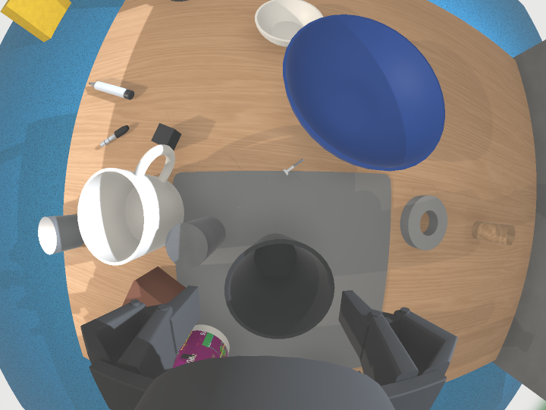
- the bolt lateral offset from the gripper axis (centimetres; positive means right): 2
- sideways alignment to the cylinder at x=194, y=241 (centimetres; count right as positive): -6
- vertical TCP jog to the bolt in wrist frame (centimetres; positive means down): -9
